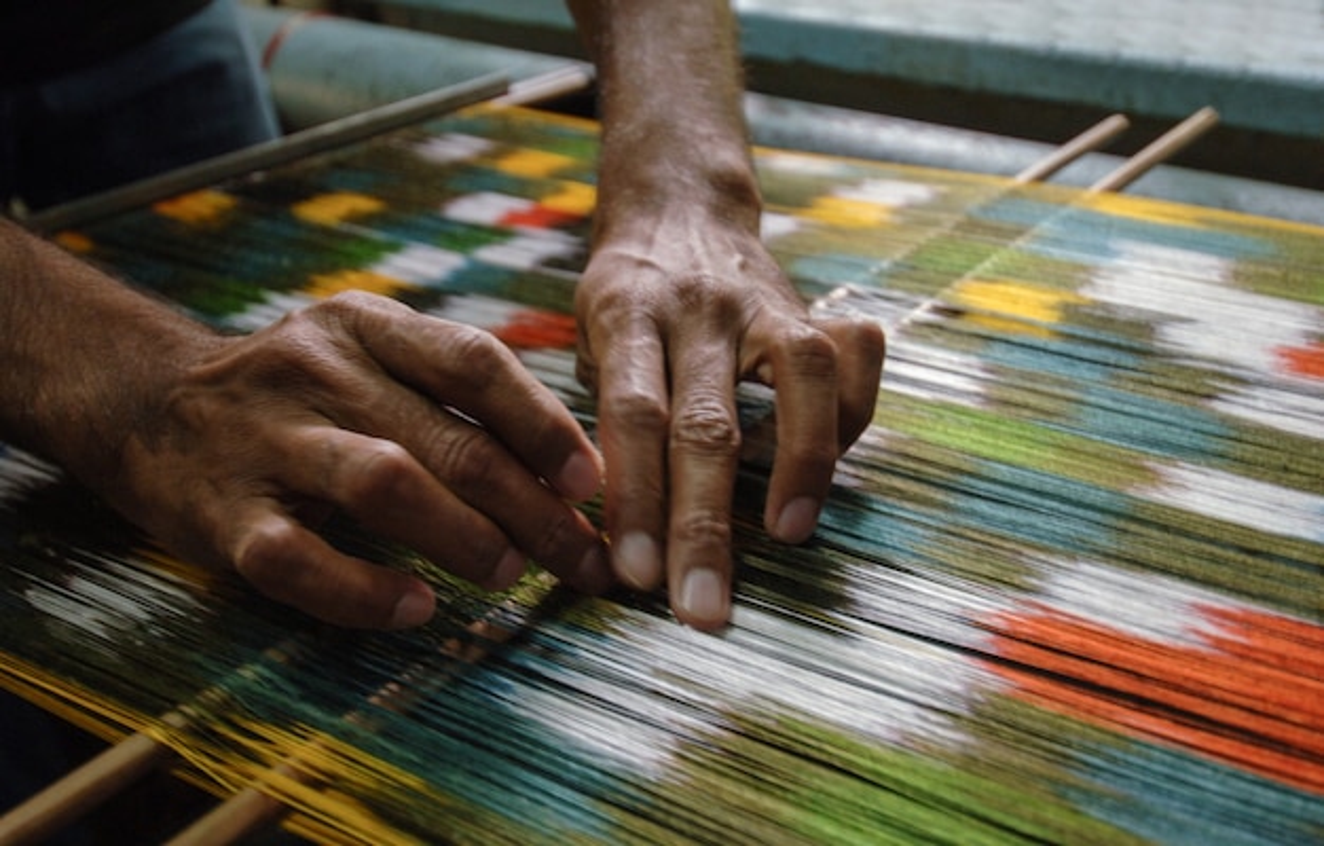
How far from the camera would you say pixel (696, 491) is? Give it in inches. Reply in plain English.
The depth of pixel (696, 491) is 19.2 inches.
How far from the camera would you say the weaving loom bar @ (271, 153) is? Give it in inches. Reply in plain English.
The depth of the weaving loom bar @ (271, 153) is 31.3 inches.
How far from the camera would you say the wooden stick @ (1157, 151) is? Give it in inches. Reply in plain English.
The depth of the wooden stick @ (1157, 151) is 28.8 inches.
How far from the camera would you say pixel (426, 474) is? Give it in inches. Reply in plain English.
The depth of pixel (426, 474) is 18.6 inches.
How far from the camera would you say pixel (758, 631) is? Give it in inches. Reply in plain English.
The depth of pixel (758, 631) is 18.7 inches.
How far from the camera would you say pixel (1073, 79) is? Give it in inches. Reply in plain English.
The depth of pixel (1073, 79) is 35.4 inches.
